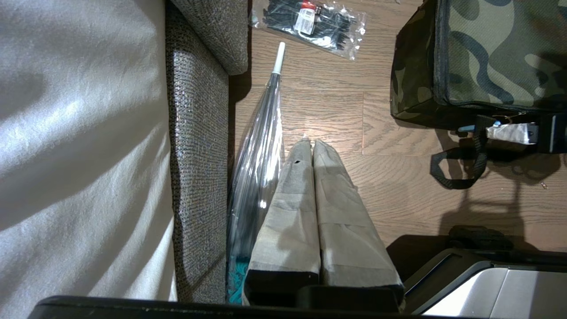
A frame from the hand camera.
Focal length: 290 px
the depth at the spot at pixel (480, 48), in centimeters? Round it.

Maybe 42 cm.

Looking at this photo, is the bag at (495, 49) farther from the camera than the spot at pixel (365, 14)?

No.

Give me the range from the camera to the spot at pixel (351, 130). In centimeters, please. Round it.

I'd say 60 cm.

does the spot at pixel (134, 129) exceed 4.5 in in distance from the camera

Yes.

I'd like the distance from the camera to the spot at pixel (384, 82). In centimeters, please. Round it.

I'd estimate 60 cm.

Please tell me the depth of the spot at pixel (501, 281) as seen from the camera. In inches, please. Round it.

Maybe 18 in.

